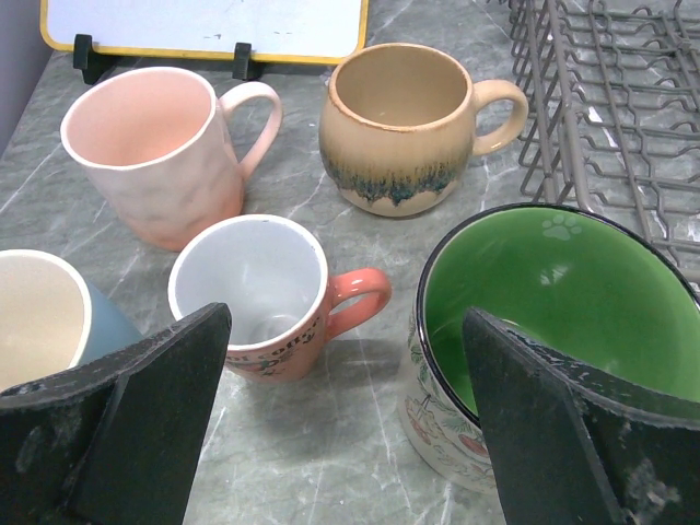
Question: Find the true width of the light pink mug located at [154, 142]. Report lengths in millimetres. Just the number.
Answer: 114

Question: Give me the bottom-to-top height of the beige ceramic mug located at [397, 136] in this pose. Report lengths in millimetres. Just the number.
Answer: 90

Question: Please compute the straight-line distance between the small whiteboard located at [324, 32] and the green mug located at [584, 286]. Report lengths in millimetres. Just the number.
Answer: 305

